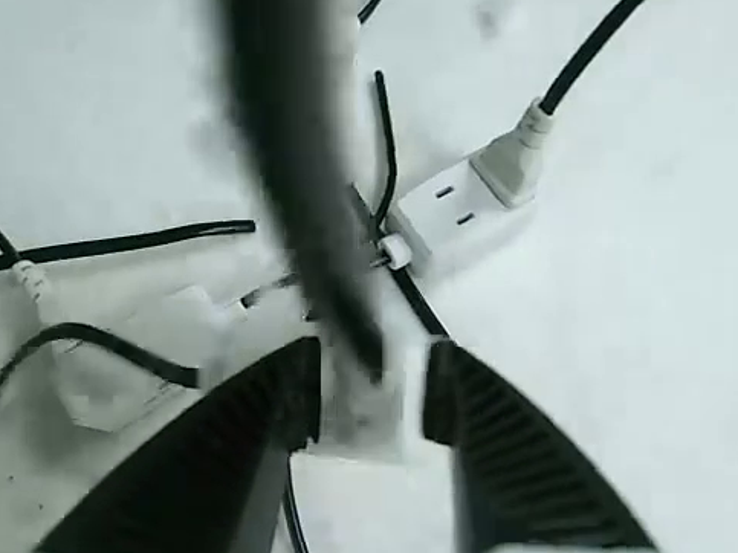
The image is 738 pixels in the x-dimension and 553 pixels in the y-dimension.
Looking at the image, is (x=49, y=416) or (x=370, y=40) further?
(x=370, y=40)

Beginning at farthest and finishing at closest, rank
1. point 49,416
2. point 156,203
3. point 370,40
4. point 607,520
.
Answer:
point 370,40 → point 156,203 → point 49,416 → point 607,520

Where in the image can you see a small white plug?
(361, 405)

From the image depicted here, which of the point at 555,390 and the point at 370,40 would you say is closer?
the point at 555,390

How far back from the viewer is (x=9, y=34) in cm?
27.2

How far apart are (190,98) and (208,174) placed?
0.116ft

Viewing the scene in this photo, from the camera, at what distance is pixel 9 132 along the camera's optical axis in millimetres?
256

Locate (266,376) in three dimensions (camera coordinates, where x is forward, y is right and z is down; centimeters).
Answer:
(12.2, -1.8, 1.8)

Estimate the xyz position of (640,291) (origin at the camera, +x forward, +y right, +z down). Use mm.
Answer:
(250, 96, 5)

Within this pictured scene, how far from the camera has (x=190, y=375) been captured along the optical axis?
0.671 feet

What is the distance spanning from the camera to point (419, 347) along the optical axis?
0.773ft

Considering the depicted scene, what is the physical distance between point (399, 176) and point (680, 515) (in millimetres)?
147

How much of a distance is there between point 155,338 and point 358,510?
3.20 inches

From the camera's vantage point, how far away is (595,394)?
23.5 centimetres

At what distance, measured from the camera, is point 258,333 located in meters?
0.233

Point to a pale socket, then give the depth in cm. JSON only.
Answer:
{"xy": [119, 365], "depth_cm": 19.7}

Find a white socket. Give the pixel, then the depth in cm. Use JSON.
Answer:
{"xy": [448, 206], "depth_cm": 23.2}

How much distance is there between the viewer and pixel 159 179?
253 mm

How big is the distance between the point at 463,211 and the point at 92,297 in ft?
0.423

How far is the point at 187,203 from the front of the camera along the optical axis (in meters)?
0.250
